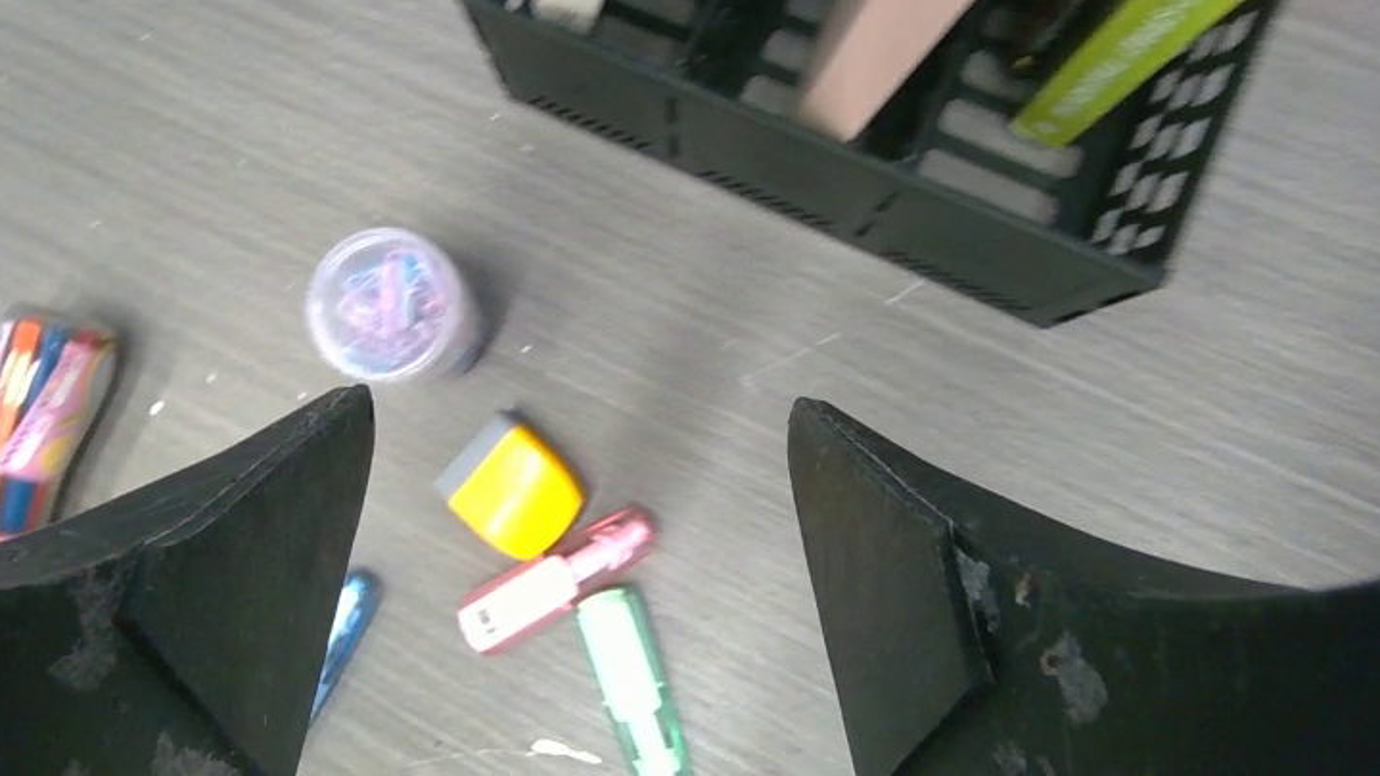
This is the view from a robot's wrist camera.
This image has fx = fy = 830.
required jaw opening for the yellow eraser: 5 centimeters
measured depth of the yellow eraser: 33 centimeters
